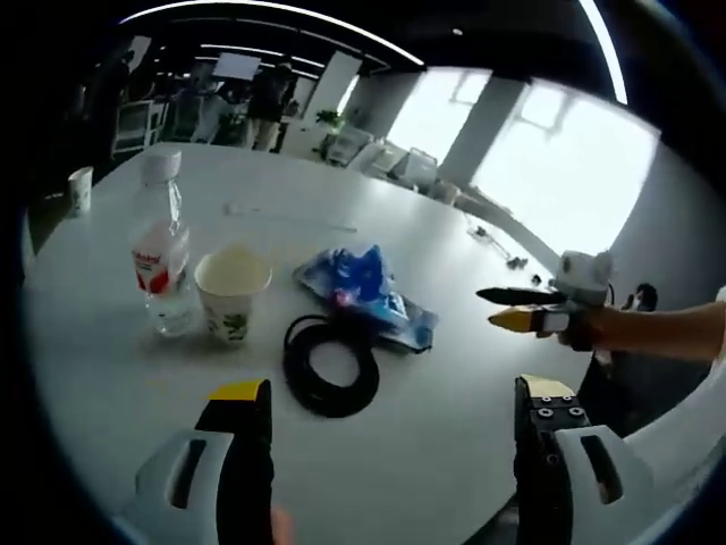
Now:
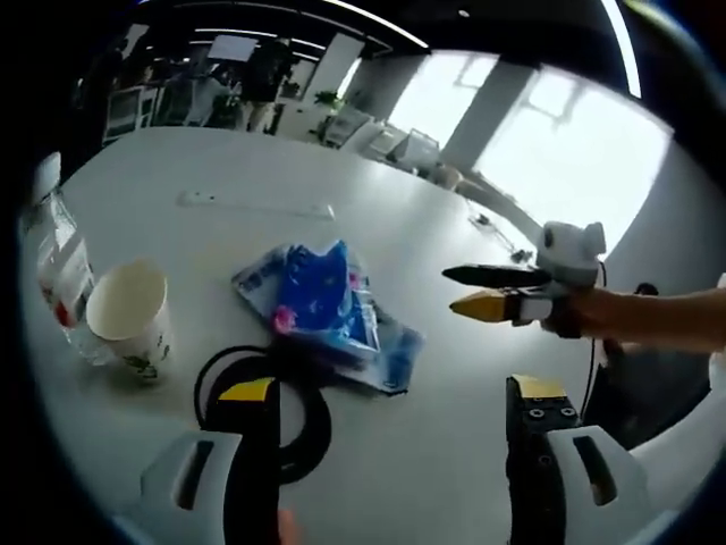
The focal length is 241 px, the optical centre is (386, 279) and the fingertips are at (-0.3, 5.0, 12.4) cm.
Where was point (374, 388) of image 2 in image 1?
[407, 346]
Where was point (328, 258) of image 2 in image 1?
[365, 258]
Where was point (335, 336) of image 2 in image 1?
[381, 307]
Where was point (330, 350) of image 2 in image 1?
[376, 319]
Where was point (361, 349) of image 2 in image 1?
[398, 318]
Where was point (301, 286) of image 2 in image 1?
[348, 277]
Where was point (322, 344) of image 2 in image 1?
[370, 314]
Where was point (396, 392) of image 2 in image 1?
[423, 349]
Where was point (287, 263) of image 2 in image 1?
[334, 262]
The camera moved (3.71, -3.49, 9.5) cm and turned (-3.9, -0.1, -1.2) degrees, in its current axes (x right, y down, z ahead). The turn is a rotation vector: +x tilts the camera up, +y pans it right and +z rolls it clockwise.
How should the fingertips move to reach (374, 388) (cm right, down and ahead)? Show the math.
Same point in image 1: (407, 346)
Lens distortion: too large to triangulate
Depth by eye ≈ 20.7 cm
Right of the camera ≈ -1.0 cm
Down from the camera ≈ 10.1 cm
From the fingertips = (right, down, depth) - fingertips = (-1.0, 10.1, 20.7) - (-0.3, 5.0, 12.4) = (-0.7, 5.1, 8.3) cm
Between the fingers? no
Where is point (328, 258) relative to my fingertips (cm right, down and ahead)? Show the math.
Same point in image 1: (365, 258)
Lens distortion: small
Corrected for the turn = (365, 258) rotated by (3.9, 0.1, 1.2) degrees = (366, 241)
Disparity in x = 366 - 328 = 38 px
Pixels from centre = 366 - 386 = -20 px
Depth = (focal length * move right - pixels from centre * move ahead) / disparity = (241 * 3.71 - (-20) * 9.5) / 38 = (894.11 - (-190)) / 38 = 1084.11 / 38 = 28.5 cm
Right of the camera ≈ -7.0 cm
Down from the camera ≈ -2.6 cm
From the fingertips = (right, down, depth) - fingertips = (-7.0, -2.6, 28.5) - (-0.3, 5.0, 12.4) = (-6.7, -7.6, 16.1) cm
Between the fingers? no
